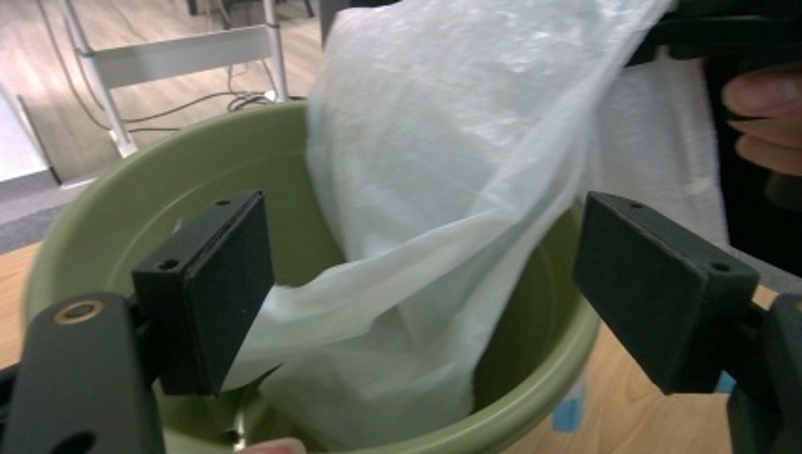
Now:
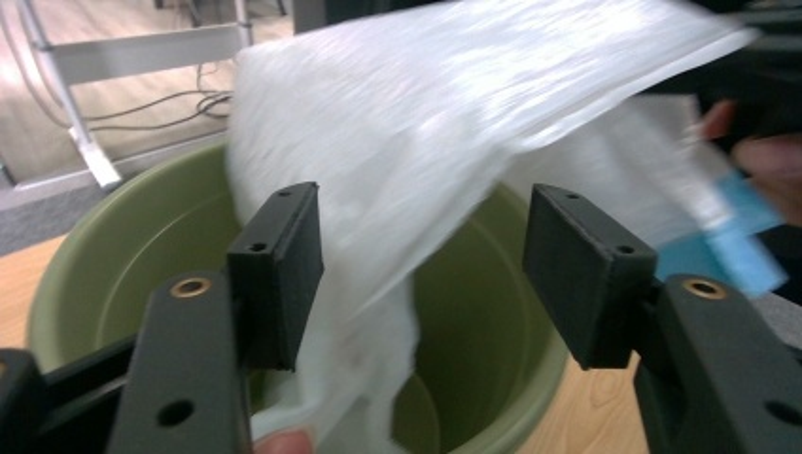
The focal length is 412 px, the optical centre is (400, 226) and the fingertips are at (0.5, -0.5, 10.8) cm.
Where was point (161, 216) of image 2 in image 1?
[172, 187]
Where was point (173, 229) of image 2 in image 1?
[183, 203]
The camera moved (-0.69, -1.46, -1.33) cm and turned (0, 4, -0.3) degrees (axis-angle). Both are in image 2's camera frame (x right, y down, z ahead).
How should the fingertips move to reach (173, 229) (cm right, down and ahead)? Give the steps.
Same point in image 1: (183, 203)
Lens distortion: small
Without the rotation = (183, 203) rotated by (0, -4, 0.3) degrees = (145, 201)
Parallax in x = 145 - 173 = -28 px
Pixels from centre = 145 - 400 = -255 px
Depth = (focal length * move right - pixels from centre * move ahead) / parallax = (412 * (-0.69) - (-255) * (-1.33)) / (-28) = (-284.28 - 339.15) / (-28) = -623.43 / (-28) = 22.3 cm
Right of the camera ≈ -12.5 cm
Down from the camera ≈ 0.2 cm
From the fingertips = (right, down, depth) - fingertips = (-12.5, 0.2, 22.3) - (0.5, -0.5, 10.8) = (-13.0, 0.7, 11.5) cm
Between the fingers? no
